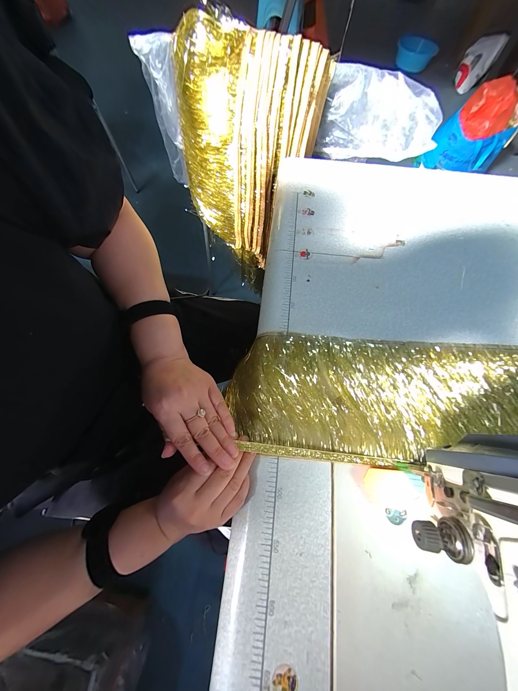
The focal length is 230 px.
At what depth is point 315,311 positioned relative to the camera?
35.8 centimetres

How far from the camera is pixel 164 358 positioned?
0.942ft

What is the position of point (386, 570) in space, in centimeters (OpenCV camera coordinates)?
(13.8, 24.3, 24.7)

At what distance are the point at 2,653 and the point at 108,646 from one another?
60.4 centimetres

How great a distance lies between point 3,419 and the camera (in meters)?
0.313

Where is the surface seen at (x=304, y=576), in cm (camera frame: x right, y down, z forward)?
(4.8, 24.5, 24.3)

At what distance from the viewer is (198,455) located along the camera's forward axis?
242 mm

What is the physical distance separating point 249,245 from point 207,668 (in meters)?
1.293

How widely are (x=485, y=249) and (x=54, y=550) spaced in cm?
75.2

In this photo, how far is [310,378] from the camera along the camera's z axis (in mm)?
316

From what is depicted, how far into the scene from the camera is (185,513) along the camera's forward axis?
0.232m

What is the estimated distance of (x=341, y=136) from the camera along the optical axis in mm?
495

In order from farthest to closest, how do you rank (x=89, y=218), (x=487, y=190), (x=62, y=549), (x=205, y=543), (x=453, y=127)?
(x=453, y=127) > (x=487, y=190) > (x=205, y=543) > (x=62, y=549) > (x=89, y=218)

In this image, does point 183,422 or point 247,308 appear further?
point 247,308

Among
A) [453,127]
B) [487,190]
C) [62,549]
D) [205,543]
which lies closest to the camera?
[62,549]

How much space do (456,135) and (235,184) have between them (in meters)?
1.750

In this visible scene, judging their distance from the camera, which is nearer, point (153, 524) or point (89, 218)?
point (89, 218)

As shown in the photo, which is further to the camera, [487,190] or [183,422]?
[487,190]

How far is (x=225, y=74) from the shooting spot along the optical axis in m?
0.403

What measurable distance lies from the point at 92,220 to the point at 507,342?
558mm

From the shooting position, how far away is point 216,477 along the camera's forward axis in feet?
0.798

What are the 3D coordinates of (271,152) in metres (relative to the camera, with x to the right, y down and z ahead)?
(0.027, -0.409, 0.485)

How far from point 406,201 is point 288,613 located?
761 millimetres
